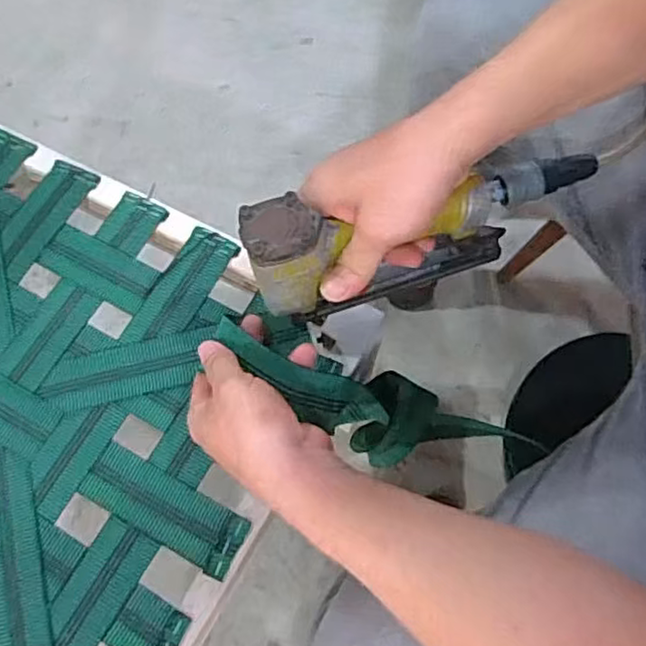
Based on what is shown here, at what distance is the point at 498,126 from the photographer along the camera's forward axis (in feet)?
1.24

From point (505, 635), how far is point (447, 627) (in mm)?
30

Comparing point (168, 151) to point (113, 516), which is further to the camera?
point (168, 151)

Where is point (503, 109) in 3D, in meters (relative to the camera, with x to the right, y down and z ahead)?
(0.104, -0.124, 0.370)

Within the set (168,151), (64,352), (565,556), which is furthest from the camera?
(168,151)

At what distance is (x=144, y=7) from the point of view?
1.18 metres

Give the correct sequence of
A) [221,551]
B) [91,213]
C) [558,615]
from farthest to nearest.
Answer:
1. [91,213]
2. [221,551]
3. [558,615]

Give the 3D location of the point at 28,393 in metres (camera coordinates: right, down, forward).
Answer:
(-0.238, 0.057, 0.520)

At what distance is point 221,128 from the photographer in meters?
1.12

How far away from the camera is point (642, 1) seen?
342 millimetres

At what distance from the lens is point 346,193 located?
1.333 feet

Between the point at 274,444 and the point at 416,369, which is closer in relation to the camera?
the point at 274,444

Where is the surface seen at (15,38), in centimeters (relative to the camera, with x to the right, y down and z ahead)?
(-55.0, -50.9, 114.0)

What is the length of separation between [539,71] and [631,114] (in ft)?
0.54

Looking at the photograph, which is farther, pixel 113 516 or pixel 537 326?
pixel 537 326

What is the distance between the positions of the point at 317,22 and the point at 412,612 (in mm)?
1097

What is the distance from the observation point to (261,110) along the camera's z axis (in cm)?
113.3

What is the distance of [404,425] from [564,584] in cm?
33.4

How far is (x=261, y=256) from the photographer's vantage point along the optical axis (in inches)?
15.76

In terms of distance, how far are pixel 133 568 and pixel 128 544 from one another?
0.02 metres

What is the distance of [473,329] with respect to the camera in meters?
0.98

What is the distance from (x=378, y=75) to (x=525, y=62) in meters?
0.82

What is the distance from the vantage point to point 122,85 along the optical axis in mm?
1130
